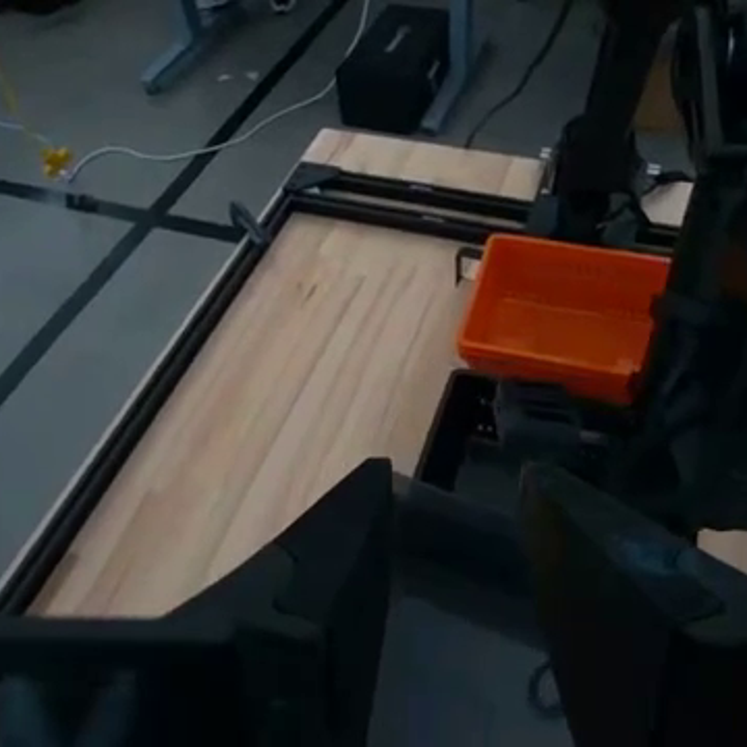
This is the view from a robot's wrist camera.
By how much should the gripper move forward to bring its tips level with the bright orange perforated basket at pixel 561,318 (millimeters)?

409

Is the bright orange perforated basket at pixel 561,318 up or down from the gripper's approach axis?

down

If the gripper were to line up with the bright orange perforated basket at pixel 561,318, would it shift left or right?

right

